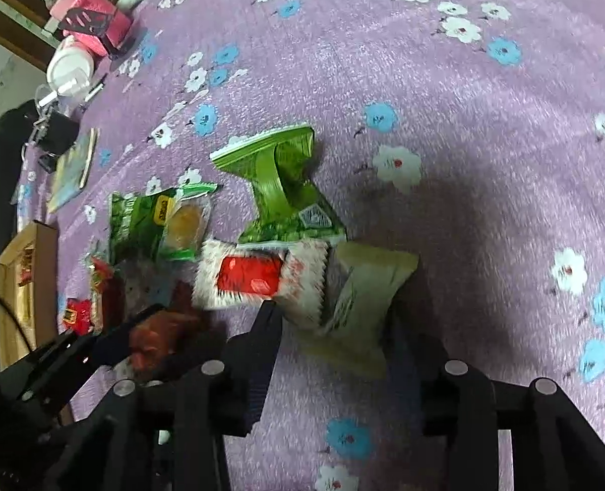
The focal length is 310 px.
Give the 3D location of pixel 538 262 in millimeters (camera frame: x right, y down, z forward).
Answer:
(99, 9, 104)

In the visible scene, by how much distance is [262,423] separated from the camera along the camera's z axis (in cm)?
14.3

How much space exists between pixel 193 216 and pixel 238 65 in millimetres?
124

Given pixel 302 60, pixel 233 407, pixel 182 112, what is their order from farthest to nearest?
pixel 182 112 > pixel 302 60 > pixel 233 407

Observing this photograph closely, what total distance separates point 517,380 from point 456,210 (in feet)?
0.266

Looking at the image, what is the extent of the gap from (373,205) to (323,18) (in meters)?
0.153

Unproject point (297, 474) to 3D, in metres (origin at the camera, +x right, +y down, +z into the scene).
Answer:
(-0.006, 0.119, 0.129)

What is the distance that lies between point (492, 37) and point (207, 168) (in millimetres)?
198

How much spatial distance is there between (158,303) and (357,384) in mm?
126

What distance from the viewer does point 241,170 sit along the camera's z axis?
140 millimetres

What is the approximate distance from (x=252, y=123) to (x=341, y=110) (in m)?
0.059

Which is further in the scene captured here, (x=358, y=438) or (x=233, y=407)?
(x=358, y=438)

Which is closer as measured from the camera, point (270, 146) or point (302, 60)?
point (270, 146)

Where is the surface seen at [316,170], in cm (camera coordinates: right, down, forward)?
(0.7, -3.9, 15.7)

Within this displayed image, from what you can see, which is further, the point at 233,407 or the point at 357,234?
the point at 357,234

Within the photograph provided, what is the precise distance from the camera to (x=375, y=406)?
12.3 cm

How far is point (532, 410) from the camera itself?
5.1cm

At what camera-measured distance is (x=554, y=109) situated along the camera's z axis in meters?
0.107

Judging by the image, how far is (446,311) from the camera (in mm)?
118

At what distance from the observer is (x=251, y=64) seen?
0.648 feet

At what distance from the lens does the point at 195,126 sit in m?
0.204

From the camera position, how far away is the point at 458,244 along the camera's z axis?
121 millimetres

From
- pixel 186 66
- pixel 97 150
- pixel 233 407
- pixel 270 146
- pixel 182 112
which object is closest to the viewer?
pixel 233 407
